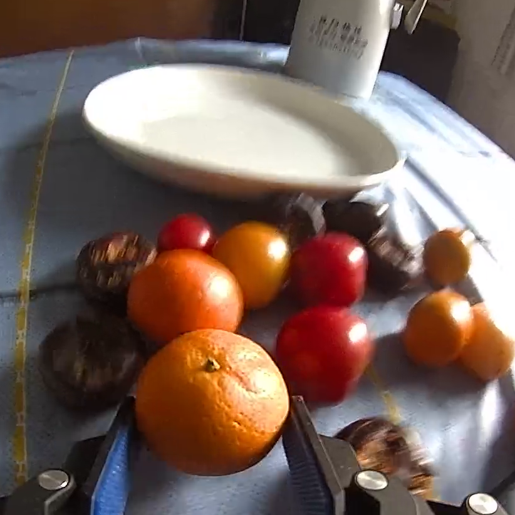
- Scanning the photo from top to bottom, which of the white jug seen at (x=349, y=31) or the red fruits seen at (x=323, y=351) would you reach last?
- The red fruits
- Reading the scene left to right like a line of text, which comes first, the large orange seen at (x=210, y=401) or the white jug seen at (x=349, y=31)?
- The large orange
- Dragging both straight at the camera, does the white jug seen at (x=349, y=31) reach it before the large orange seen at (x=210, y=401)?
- No
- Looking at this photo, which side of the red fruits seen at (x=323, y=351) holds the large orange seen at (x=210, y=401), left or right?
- Left
